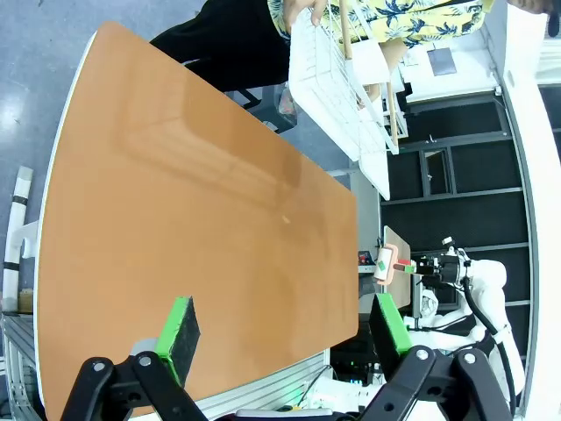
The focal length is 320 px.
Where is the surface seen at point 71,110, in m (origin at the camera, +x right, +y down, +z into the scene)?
(-0.273, -0.137, 0.337)

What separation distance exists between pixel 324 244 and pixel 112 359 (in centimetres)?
75.6

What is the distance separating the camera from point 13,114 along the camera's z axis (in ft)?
2.87

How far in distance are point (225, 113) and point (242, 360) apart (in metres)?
0.51

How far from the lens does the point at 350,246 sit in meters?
1.23

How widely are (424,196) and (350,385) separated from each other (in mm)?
3722

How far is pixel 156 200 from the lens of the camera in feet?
1.50

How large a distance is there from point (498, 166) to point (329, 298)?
3976 millimetres

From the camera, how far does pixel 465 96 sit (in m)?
4.00

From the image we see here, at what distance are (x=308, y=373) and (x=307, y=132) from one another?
2099 millimetres

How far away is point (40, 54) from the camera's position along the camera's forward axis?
0.95 metres

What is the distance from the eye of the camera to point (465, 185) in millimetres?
3871

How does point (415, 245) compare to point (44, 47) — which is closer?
point (44, 47)

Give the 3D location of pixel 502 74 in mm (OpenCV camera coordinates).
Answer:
(3050, -1922, 3293)

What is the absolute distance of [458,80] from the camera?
150.59 inches

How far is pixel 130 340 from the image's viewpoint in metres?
0.39

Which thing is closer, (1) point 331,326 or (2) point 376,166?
(1) point 331,326

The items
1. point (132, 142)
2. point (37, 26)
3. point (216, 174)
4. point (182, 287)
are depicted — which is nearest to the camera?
point (132, 142)

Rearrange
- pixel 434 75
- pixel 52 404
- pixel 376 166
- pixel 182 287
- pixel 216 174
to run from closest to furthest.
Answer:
pixel 52 404 → pixel 182 287 → pixel 216 174 → pixel 376 166 → pixel 434 75

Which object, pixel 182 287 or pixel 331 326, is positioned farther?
pixel 331 326

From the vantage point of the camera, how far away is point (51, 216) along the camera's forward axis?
30.9 centimetres

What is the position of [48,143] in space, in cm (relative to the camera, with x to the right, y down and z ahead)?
(-93.1, -28.8, 101.6)

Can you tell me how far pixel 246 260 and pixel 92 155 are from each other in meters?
0.37
